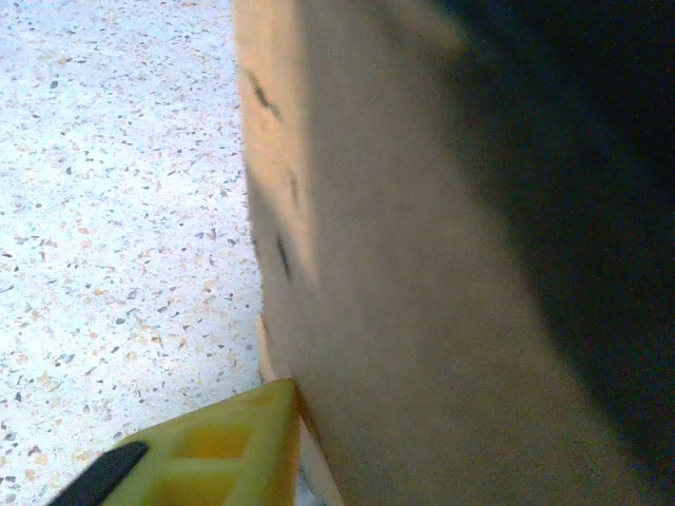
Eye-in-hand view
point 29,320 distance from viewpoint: 6 in
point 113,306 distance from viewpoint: 6 in
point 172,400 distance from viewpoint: 6 in
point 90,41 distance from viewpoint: 9 in
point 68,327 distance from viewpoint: 6 in
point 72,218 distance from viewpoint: 7 in
